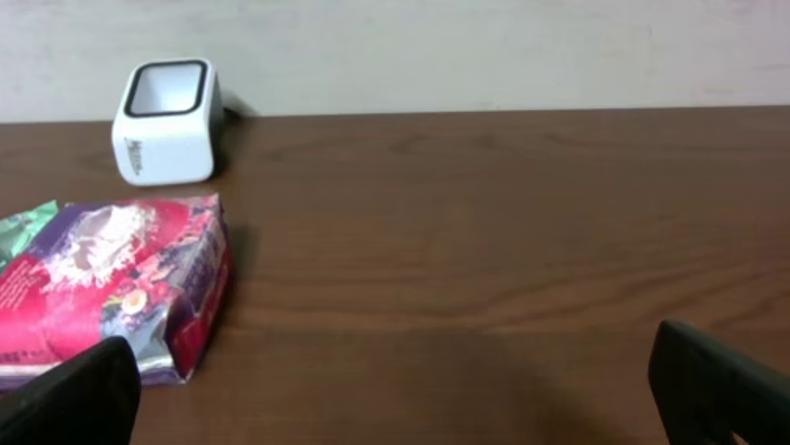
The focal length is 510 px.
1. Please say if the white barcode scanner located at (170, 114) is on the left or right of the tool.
left
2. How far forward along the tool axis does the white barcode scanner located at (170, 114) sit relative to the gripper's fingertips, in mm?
around 381 millimetres
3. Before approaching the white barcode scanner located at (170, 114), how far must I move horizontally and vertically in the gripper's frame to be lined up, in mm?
198 millimetres to the left, 58 millimetres down
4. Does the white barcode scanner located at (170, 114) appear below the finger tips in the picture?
no
